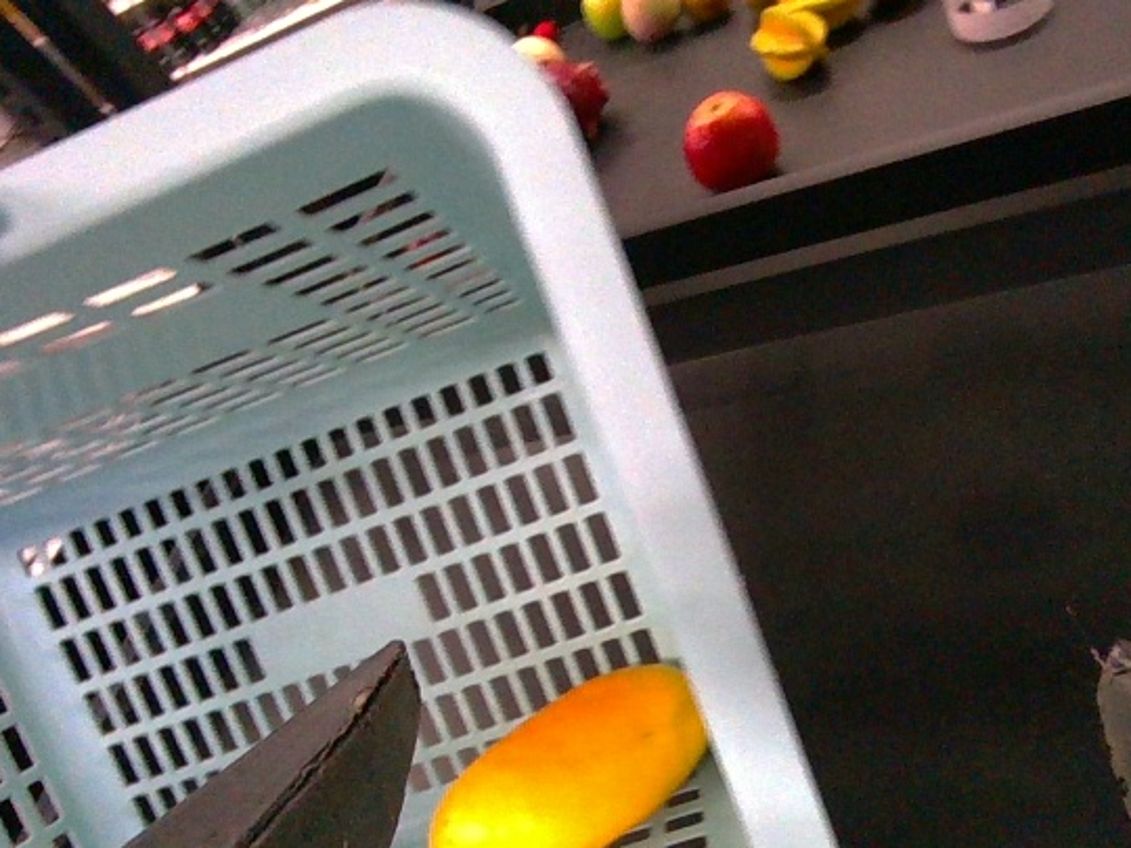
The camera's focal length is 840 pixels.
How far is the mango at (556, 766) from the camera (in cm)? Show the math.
True span ≈ 5.9 cm
Edge pixels: (524, 721), (609, 842)
Span in the image = √((609 − 524)² + (842 − 721)²) = 148 px
Depth = focal length × true span ÷ span in the image = 840 × 5.9 ÷ 148 = 33.5 cm
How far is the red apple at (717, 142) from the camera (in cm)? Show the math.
True span ≈ 8.9 cm
Edge pixels: (686, 153), (774, 124)
Span in the image = √((774 − 686)² + (153 − 124)²) = 93 px
Depth = focal length × true span ÷ span in the image = 840 × 8.9 ÷ 93 = 80.4 cm
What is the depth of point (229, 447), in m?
0.375
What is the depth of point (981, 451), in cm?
54.5
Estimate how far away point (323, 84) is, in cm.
15.5
